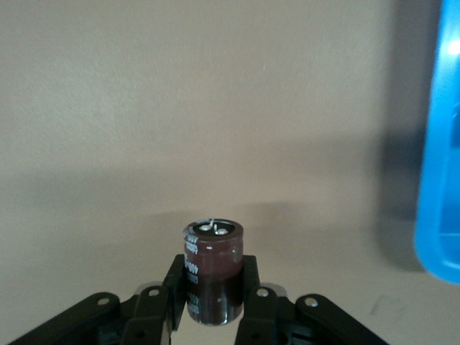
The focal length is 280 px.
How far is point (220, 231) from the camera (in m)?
0.140
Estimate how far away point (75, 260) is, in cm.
23.3
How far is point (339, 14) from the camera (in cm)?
18.9
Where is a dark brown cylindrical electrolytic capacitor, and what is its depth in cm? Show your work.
Location: (213, 246)
Edge pixels: (213, 218), (213, 324)
Size in pixels = 324 − 218 = 106 px
Real size ≈ 5.2 cm
Depth = focal length × real size / size in pixels = 280 × 5.2 / 106 = 13.7 cm
